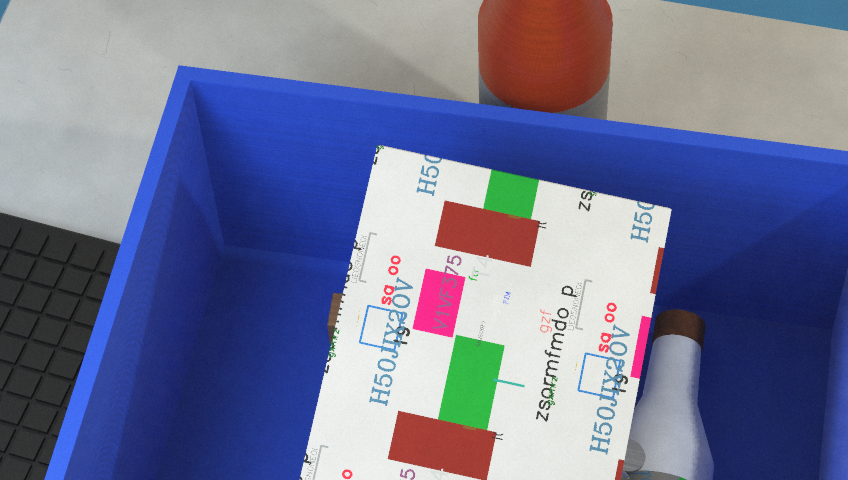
The estimated depth of the surface at (582,57) from the camera is 1.13 meters.
The surface at (355,411) is at a depth of 1.03 meters.
The surface at (379,254) is at a depth of 1.05 meters.
In the real scene, the surface at (379,254) and the surface at (706,267) are separated by 0.25 meters, point to point.
The surface at (25,225) sits 1.30 meters from the camera.
The z-distance from the camera to the surface at (706,267) is 1.22 meters.
The camera sees the surface at (357,220) at a depth of 1.25 meters.
